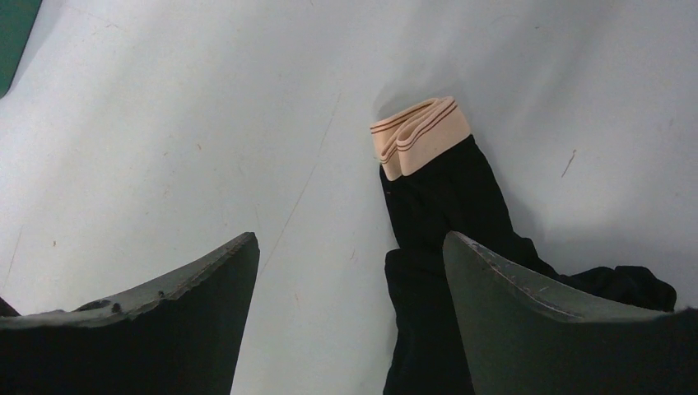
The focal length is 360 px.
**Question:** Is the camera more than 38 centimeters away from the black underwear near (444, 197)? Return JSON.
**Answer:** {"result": false}

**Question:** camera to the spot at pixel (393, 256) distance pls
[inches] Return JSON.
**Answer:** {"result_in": 11.0}

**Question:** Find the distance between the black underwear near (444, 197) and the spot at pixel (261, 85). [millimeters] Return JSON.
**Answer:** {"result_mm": 210}

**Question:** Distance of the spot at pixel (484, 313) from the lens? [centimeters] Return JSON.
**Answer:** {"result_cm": 10.4}

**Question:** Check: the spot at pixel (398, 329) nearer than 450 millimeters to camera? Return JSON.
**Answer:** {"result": true}

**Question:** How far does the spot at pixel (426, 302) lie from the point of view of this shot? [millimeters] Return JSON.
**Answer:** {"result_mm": 261}

